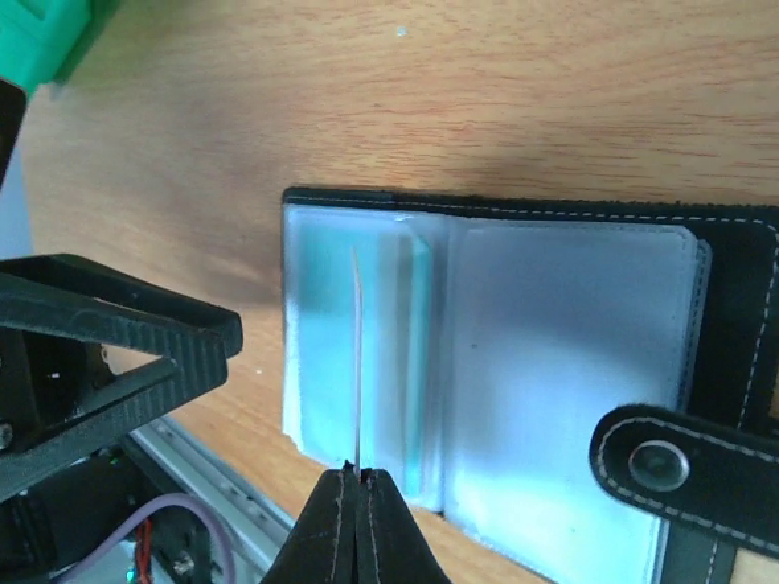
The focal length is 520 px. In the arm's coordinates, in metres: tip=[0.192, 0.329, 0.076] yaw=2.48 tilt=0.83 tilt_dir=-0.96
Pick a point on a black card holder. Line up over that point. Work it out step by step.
Black card holder: at (739, 337)
Going straight down, the gripper lands at: (521, 408)
Gap right in the image: about 0.043 m
Gap up in the image: about 0.027 m
Image right, in the arm's axes = (cos(yaw), sin(yaw)) = (cos(2.48), sin(2.48)) = (-0.789, 0.614)
Image up, in the arm's axes = (-sin(yaw), cos(yaw)) = (-0.614, -0.789)
Move = gap right * image right + gap up * image up = 0.043 * (-0.789, 0.614) + 0.027 * (-0.614, -0.789) = (-0.051, 0.005) m
Target = tip + move = (0.192, 0.329) + (-0.051, 0.005) = (0.141, 0.334) m
Length of the move = sqrt((-0.051)^2 + 0.005^2) = 0.051 m
Lined up already (within 0.02 m)? 0.051 >= 0.02, so no
